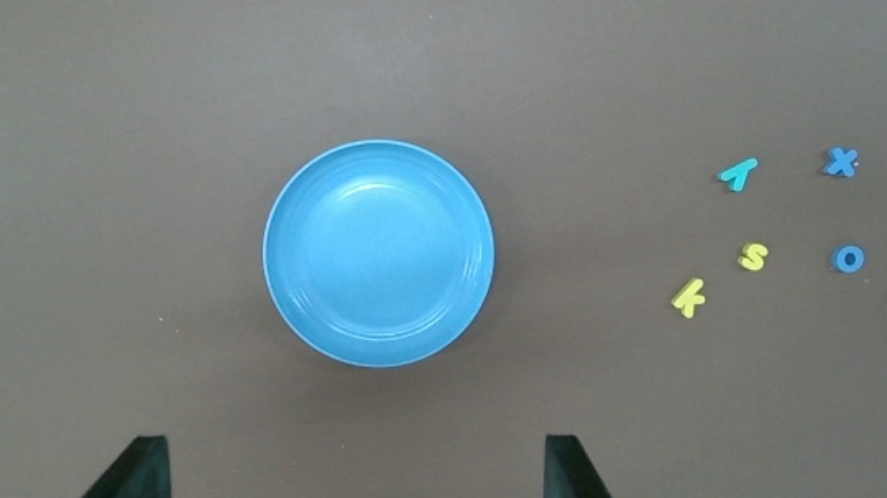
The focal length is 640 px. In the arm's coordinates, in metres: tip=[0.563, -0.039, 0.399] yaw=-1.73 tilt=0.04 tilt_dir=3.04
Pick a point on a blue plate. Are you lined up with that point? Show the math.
Blue plate: pixel (378, 242)
Spot straight below the gripper: (386, 222)
Offset right in the picture ≈ -0.007 m
Offset up in the picture ≈ -0.017 m
Picture right, in the arm's axes = (cos(yaw), sin(yaw)) = (cos(-1.73), sin(-1.73)) = (-0.159, -0.987)
Picture up, in the arm's axes = (-sin(yaw), cos(yaw)) = (0.987, -0.159)
Move = offset right × picture right + offset up × picture up = -0.007 × (-0.159, -0.987) + (-0.017) × (0.987, -0.159) = (-0.016, 0.010) m
Goal = tip + move = (0.563, -0.039) + (-0.016, 0.010) = (0.547, -0.029) m
Distance to move = √((-0.016)² + 0.010²) = 0.019 m
Lined up (within 0.02 m)? 0.019 < 0.02, so yes
